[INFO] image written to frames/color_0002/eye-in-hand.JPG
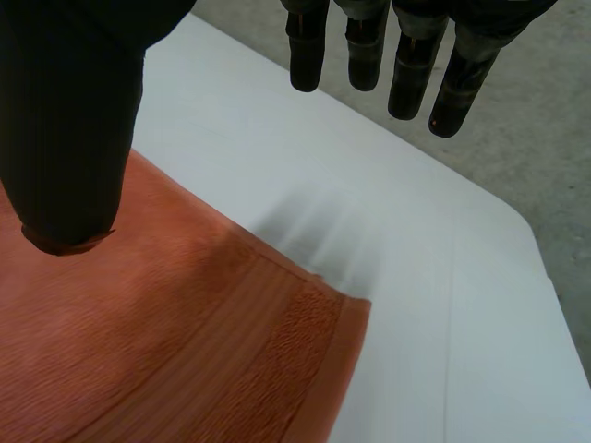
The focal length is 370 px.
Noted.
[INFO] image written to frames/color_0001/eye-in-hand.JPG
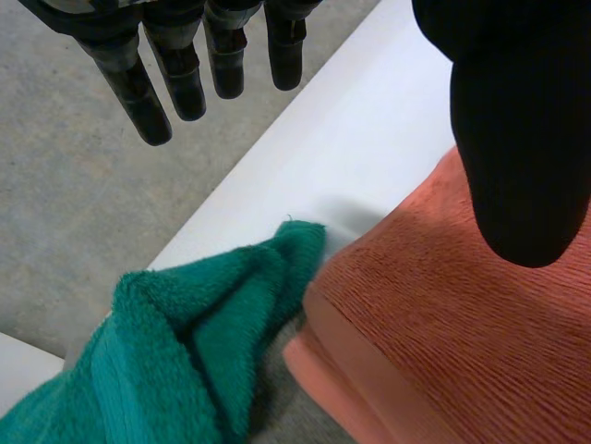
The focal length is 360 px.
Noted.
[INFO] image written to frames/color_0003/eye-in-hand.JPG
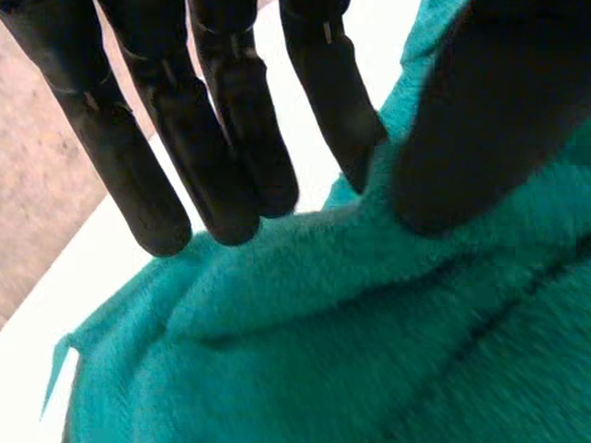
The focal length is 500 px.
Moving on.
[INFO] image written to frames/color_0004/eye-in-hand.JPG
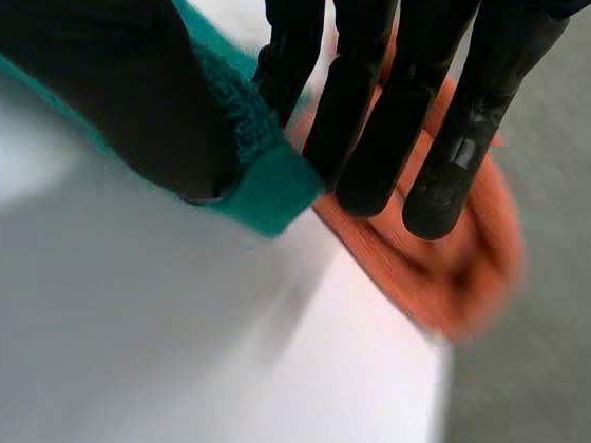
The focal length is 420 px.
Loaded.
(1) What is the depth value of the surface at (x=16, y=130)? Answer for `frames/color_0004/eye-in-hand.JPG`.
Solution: approximately 143 mm
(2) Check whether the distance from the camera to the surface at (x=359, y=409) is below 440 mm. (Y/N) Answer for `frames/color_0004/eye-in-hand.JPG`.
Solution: Y
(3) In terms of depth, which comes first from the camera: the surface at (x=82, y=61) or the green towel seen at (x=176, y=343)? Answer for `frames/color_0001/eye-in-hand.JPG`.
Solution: the green towel seen at (x=176, y=343)
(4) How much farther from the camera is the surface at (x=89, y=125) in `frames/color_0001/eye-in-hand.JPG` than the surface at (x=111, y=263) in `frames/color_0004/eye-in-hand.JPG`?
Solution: 334 mm
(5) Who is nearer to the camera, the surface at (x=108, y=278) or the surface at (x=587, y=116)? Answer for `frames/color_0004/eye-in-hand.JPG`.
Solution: the surface at (x=108, y=278)
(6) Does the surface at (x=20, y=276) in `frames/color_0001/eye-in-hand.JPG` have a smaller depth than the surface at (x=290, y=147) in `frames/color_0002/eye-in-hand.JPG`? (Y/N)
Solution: N
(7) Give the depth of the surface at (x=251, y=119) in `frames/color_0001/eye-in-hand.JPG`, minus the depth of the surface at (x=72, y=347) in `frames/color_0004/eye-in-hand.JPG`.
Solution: 442 mm
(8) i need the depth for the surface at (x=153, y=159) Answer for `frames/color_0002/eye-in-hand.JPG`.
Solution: approximately 270 mm
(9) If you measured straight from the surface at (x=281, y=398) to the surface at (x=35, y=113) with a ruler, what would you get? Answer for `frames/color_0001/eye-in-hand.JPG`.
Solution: approximately 491 mm
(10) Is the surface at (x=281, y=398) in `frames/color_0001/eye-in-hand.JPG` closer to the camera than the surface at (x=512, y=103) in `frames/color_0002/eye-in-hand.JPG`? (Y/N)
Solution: Y
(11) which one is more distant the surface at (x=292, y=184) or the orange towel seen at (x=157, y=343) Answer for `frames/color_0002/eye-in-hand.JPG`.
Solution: the surface at (x=292, y=184)
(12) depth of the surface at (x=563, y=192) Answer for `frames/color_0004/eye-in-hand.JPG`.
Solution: approximately 624 mm
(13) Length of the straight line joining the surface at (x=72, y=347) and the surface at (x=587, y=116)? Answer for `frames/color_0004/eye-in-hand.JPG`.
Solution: approximately 671 mm
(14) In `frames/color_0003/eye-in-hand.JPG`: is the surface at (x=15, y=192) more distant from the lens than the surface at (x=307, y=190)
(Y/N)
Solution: Y
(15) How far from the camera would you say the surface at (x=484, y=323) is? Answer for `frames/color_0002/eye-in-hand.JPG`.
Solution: approximately 286 mm
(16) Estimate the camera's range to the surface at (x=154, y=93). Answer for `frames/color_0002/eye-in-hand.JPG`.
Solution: approximately 344 mm
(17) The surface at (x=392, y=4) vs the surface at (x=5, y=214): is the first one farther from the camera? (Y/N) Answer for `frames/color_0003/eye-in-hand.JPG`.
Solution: N
